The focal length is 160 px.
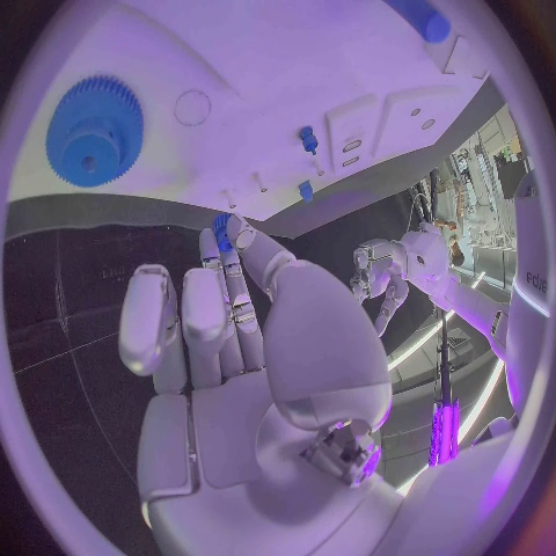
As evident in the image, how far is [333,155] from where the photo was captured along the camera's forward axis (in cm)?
16.0

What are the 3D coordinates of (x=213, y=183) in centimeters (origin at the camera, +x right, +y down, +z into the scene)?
(-6.3, -8.1, 14.8)

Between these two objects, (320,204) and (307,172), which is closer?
(307,172)

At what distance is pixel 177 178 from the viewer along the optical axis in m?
0.116

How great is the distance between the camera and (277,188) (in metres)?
0.217

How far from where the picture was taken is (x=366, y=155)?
177 mm

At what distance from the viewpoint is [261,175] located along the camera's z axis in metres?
0.171

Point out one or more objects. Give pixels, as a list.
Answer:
- gear (95,130)

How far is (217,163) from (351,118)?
0.129 meters

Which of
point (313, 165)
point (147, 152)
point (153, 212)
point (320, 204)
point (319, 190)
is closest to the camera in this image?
point (147, 152)

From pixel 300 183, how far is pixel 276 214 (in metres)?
0.112

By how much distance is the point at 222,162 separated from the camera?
0.411ft

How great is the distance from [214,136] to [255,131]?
0.108 ft

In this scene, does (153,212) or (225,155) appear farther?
(153,212)

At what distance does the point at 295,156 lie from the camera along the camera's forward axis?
0.158 metres

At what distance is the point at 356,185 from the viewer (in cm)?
30.9

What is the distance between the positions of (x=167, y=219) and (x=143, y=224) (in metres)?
0.033

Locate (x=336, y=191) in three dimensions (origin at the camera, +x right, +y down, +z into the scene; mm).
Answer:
(143, -155, 313)
